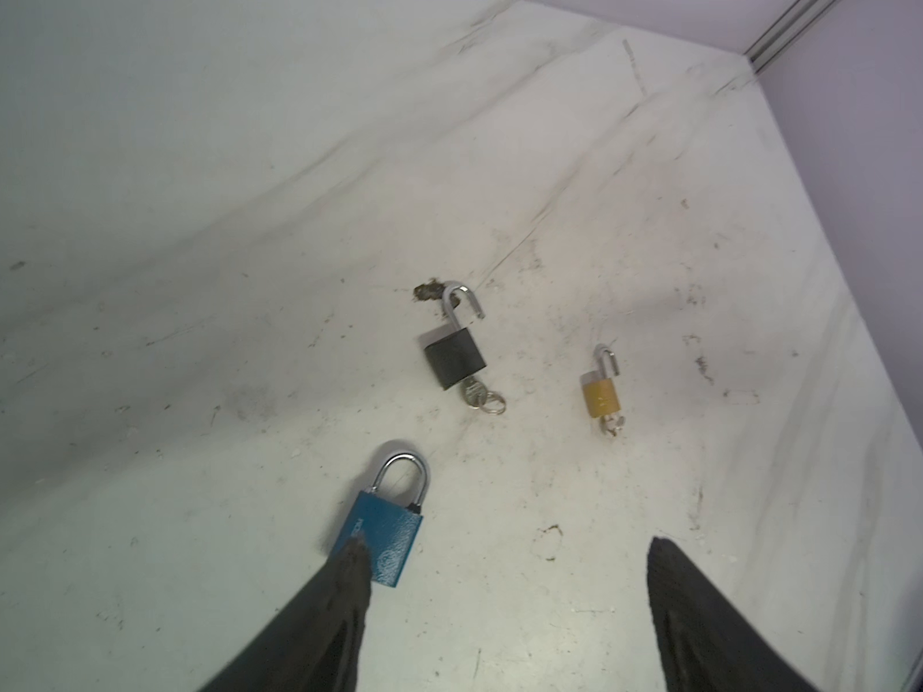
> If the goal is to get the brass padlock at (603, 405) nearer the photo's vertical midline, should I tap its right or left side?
right
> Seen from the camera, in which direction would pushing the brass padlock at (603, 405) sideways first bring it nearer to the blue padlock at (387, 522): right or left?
left
